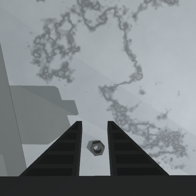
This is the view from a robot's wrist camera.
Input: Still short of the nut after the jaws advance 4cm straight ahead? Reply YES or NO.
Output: YES
